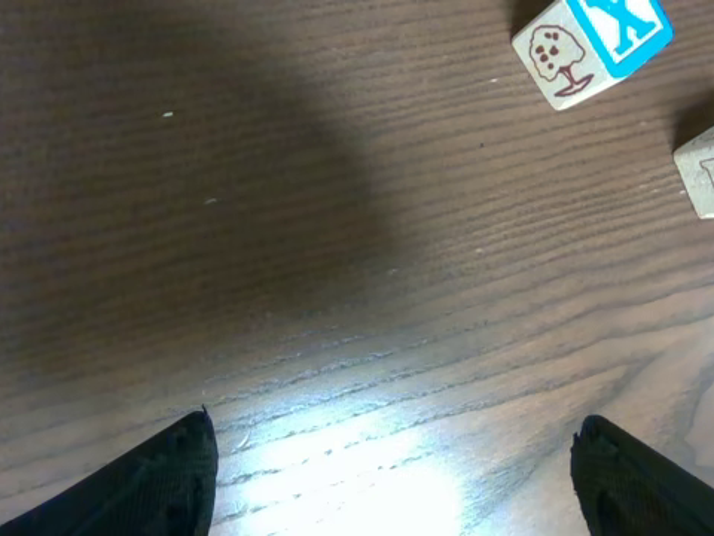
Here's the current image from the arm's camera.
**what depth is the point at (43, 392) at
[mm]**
136 millimetres.

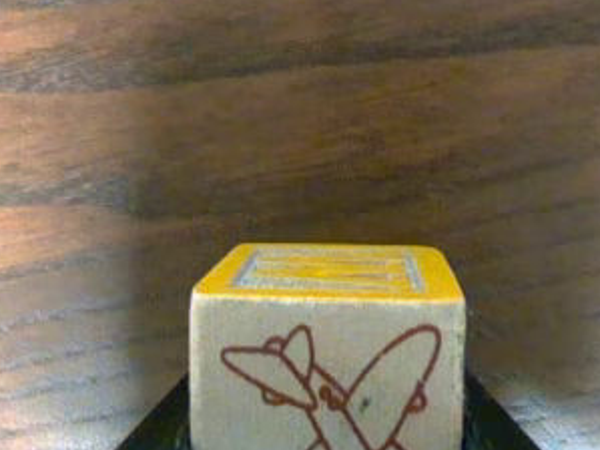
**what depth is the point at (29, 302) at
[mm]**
105 millimetres.

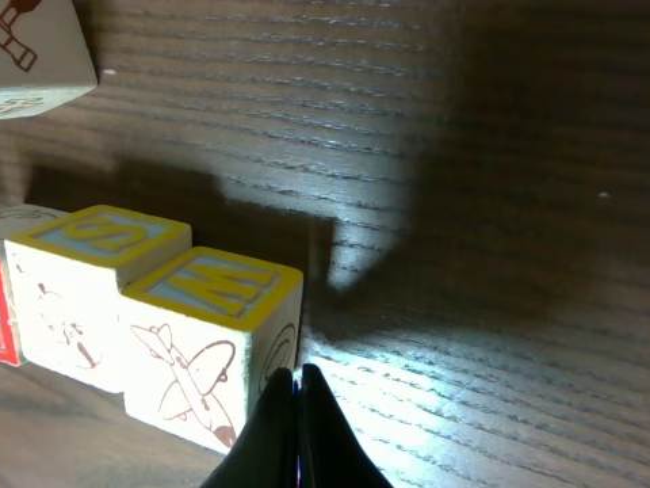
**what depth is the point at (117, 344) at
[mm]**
86 millimetres.

